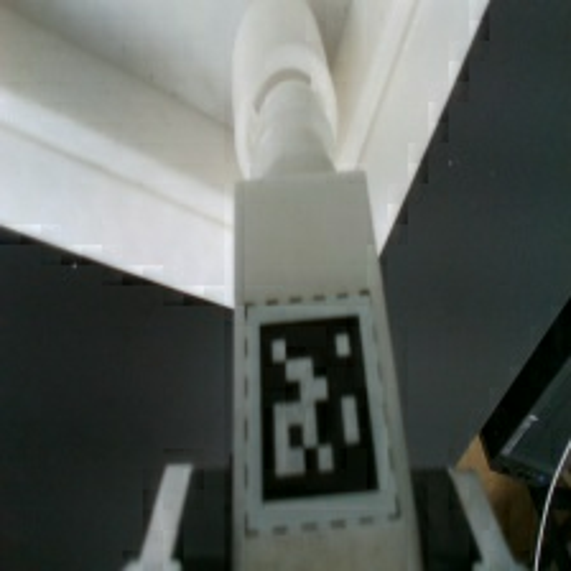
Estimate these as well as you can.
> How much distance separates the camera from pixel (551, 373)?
The depth is 75.7 cm.
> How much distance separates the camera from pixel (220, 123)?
The depth is 15.2 cm.
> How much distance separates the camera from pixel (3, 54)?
The depth is 11.6 cm.
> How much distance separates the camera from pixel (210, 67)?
The depth is 14.4 cm.
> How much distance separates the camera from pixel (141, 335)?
The depth is 19.1 cm.
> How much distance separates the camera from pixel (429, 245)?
The depth is 20.0 cm.
